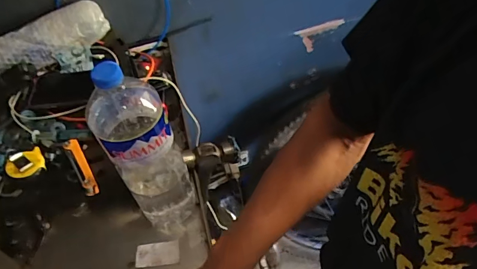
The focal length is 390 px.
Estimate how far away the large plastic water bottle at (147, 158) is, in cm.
53.5
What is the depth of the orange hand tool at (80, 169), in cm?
63.5
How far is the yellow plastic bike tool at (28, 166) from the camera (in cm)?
64.2
